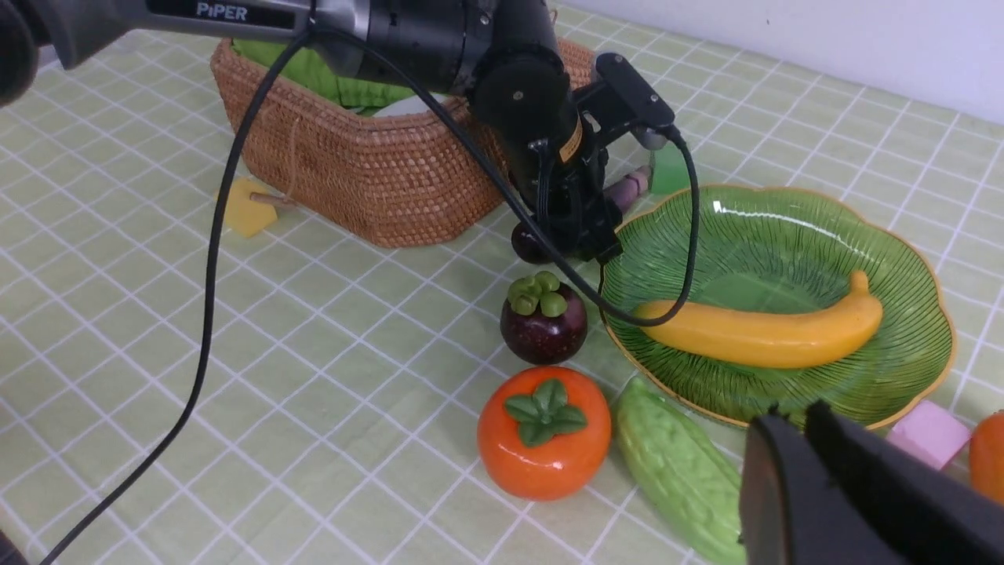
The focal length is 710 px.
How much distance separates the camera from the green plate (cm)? approx. 59.6 cm
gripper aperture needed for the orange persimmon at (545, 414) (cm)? approx. 8.2 cm
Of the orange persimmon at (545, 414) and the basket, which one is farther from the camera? the basket
